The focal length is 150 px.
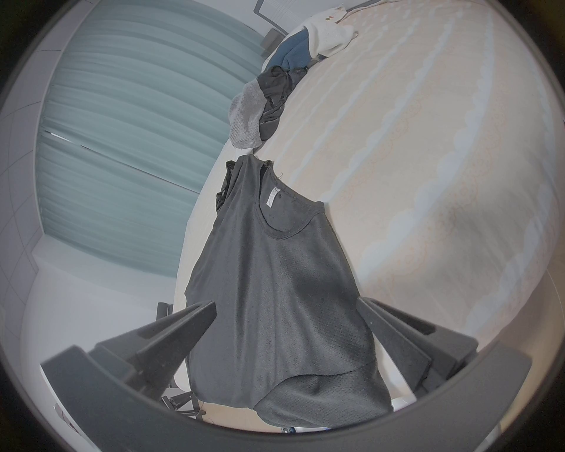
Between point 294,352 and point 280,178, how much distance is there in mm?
230

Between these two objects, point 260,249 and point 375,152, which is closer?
point 375,152

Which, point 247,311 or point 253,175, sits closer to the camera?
point 247,311

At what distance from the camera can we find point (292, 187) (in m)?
0.206

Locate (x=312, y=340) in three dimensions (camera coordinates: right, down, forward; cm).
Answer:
(2.5, 9.3, 10.5)

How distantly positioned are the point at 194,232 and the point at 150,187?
111.2cm

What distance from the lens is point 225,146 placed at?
104.9 centimetres

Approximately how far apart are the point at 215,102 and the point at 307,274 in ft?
5.350

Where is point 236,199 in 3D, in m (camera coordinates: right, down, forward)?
(-0.107, -0.064, 0.347)

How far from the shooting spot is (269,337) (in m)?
0.146

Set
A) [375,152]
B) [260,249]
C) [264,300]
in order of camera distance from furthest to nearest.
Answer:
1. [260,249]
2. [264,300]
3. [375,152]

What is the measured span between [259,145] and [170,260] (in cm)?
246.3

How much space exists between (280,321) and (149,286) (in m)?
2.695

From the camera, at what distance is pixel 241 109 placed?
0.305m

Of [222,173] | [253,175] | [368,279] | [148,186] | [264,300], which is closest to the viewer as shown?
[368,279]

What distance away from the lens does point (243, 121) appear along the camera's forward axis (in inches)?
12.35

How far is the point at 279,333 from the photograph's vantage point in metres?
0.135

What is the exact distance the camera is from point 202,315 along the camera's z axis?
7.4 centimetres

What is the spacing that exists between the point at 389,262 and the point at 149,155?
73.54 inches

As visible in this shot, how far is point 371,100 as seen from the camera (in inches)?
5.34

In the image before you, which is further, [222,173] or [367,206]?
[222,173]

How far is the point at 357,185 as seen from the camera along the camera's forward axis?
5.07 inches

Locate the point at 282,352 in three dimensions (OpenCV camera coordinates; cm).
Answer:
(0.1, 12.3, 12.3)
